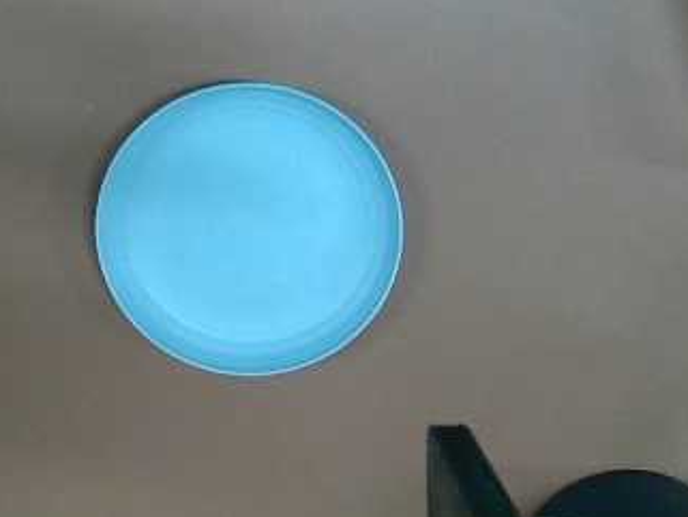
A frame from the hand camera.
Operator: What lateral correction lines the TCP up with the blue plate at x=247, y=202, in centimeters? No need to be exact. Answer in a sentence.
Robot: For the fingers to line up with the blue plate at x=247, y=202, the hand should shift 2 cm right.
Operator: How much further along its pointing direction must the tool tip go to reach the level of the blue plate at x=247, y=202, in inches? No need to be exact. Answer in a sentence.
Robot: The blue plate at x=247, y=202 lies ahead of the gripper tips, along the gripper axis, by 15 in.
